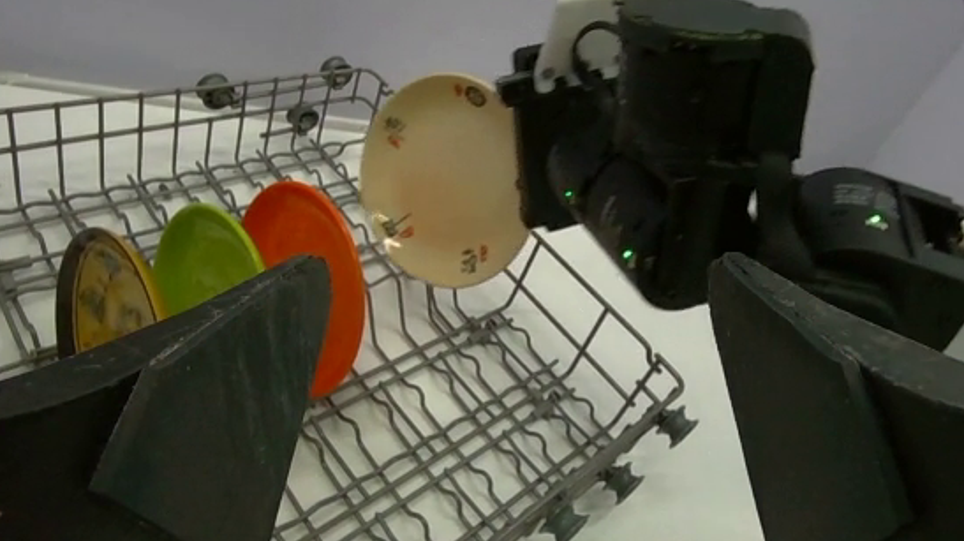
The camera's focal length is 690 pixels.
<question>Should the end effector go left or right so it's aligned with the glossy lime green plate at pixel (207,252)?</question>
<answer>Left.</answer>
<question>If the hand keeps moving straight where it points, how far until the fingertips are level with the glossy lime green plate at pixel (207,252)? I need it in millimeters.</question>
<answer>166 mm.</answer>
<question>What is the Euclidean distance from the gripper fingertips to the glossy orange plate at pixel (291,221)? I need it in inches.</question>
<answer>14.4 in.</answer>
